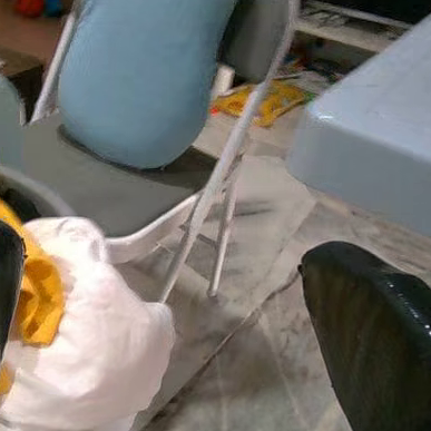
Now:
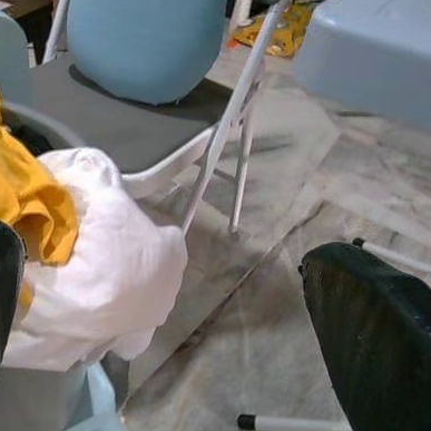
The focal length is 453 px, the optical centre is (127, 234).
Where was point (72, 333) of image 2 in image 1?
[52, 424]
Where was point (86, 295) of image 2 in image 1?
[69, 382]
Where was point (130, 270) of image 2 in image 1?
[117, 352]
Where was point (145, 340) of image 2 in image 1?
[126, 424]
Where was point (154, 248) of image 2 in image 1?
[142, 329]
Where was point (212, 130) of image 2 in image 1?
[196, 197]
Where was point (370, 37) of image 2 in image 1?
[364, 134]
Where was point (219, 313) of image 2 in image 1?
[197, 380]
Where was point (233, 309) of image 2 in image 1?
[211, 376]
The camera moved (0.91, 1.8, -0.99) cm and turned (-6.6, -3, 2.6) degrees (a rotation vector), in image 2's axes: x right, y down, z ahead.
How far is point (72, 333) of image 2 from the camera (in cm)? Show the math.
Match in image 1: (52, 424)
Lens distortion: small
Without the rotation = (52, 424) rotated by (6.6, 3, -2.6) degrees = (86, 367)
Shift in y = 367 − 333 = 34 px
Pixels from centre = 367 − 234 = 133 px
Depth = (focal length × move down − pixels from centre × move ahead) ÷ shift = (453 × 1.8 − 133 × (-0.99)) ÷ 34 = (815.4 − (-131.67)) ÷ 34 = 947.07 ÷ 34 = 27.9 cm
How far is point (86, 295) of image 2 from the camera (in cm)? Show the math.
Match in image 1: (69, 382)
Lens distortion: small
Without the rotation = (69, 382) rotated by (6.6, 3, -2.6) degrees = (100, 327)
Shift in y = 327 − 295 = 32 px
Pixels from centre = 327 − 234 = 93 px
Depth = (focal length × move down − pixels from centre × move ahead) ÷ shift = (453 × 1.8 − 93 × (-0.99)) ÷ 32 = (815.4 − (-92.07)) ÷ 32 = 907.47 ÷ 32 = 28.4 cm
